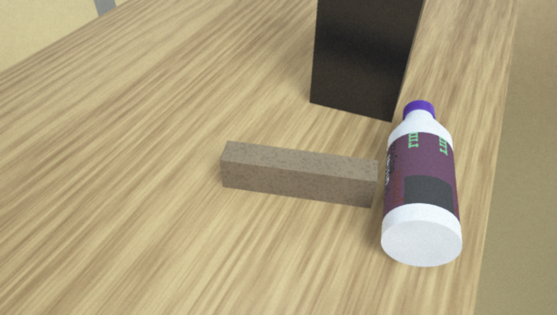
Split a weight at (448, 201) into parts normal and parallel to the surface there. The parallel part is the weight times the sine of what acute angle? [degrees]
32
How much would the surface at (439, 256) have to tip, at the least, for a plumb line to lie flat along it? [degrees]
0
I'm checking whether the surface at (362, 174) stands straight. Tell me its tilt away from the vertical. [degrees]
89
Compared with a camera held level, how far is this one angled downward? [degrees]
44
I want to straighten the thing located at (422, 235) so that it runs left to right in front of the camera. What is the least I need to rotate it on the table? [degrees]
77
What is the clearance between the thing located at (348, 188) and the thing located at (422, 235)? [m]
0.007
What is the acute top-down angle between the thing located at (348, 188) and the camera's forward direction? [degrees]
81
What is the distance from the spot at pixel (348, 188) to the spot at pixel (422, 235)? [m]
0.073
